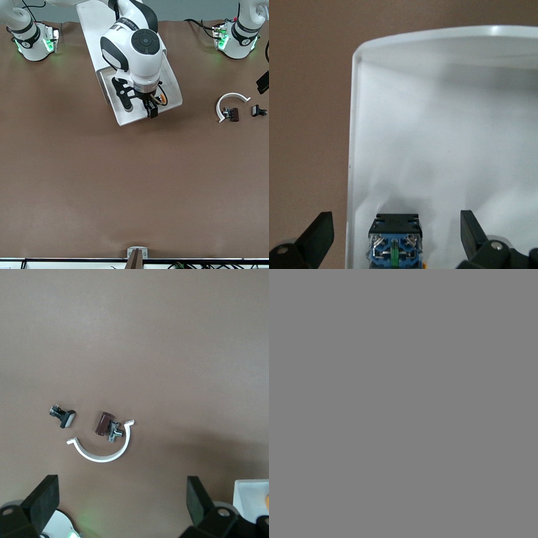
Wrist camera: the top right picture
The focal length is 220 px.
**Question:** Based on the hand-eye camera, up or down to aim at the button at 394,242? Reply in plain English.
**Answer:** Move the hand down.

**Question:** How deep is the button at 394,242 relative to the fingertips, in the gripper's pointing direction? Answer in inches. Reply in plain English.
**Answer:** 0.2 inches or so.

